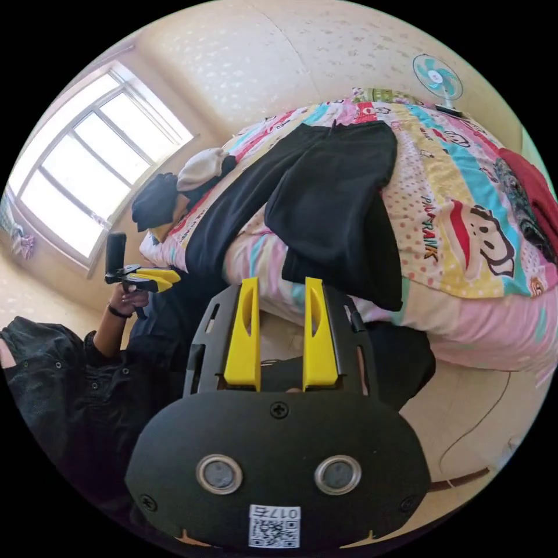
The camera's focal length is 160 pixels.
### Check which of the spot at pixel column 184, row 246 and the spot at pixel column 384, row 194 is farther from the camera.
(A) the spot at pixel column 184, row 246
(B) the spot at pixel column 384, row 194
(A) the spot at pixel column 184, row 246

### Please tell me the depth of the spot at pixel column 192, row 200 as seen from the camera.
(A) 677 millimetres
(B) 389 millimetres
(A) 677 millimetres

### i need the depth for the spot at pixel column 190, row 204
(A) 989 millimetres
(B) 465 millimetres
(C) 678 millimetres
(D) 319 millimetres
(C) 678 millimetres

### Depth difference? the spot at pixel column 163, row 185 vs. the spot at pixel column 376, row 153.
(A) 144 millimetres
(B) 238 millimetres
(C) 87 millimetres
(B) 238 millimetres

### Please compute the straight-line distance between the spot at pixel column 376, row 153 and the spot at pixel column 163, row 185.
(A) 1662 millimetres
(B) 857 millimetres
(B) 857 millimetres

